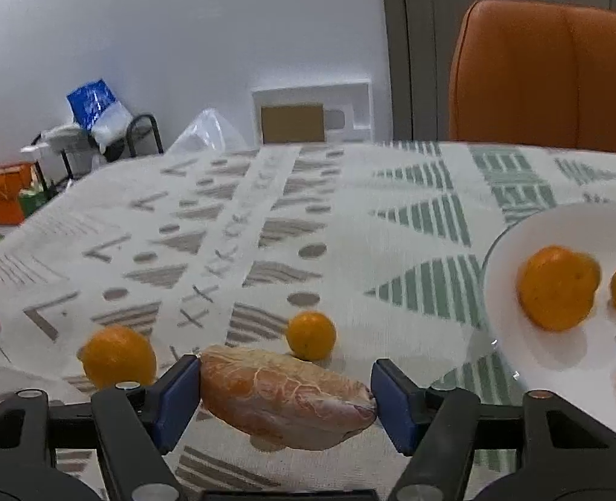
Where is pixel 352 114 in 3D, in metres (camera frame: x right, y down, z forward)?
(0.165, -0.502, 1.611)

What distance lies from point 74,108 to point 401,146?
5.289 feet

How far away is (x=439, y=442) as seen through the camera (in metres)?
0.071

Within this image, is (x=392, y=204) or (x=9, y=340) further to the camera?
(x=392, y=204)

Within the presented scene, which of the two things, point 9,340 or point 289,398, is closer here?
point 289,398

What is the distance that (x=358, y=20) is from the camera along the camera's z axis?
144.1cm

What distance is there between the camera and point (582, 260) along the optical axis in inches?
7.87

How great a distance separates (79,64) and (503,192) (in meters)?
1.984

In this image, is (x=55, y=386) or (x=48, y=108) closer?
(x=55, y=386)

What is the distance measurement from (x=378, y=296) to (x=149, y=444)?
19.9 centimetres

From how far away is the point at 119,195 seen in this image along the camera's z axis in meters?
0.443

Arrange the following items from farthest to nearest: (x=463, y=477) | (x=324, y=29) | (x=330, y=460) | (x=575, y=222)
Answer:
(x=324, y=29) > (x=575, y=222) > (x=330, y=460) > (x=463, y=477)

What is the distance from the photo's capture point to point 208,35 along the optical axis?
5.161 feet

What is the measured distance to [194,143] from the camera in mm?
1599

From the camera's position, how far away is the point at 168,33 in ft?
5.220

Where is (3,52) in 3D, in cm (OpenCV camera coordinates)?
(-151.7, -101.1, 173.2)

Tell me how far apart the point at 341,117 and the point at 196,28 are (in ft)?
2.196

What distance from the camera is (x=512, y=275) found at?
8.54 inches

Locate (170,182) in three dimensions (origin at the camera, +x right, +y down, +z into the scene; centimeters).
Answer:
(-14.2, -7.1, 45.1)

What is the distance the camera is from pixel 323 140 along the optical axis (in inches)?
65.24

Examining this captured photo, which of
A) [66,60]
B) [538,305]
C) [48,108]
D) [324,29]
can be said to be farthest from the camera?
[48,108]

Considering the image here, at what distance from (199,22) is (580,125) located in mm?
1430

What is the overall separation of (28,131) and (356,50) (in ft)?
5.518
